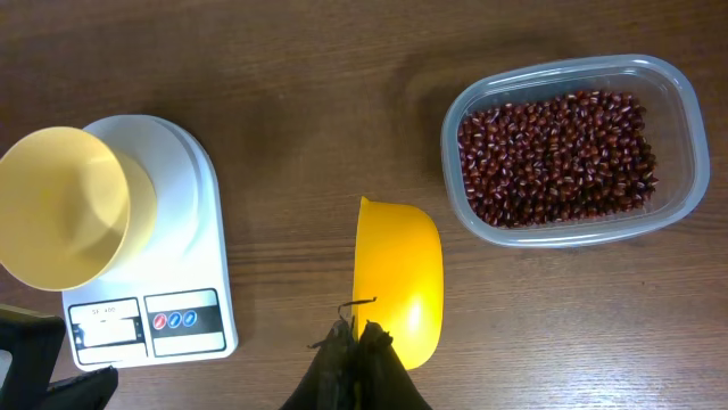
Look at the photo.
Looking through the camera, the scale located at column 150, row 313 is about 322 mm away.
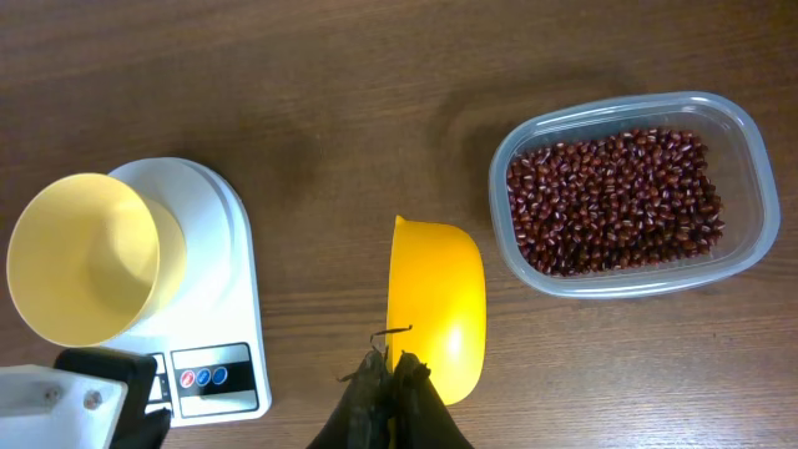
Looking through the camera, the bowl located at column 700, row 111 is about 252 mm away.
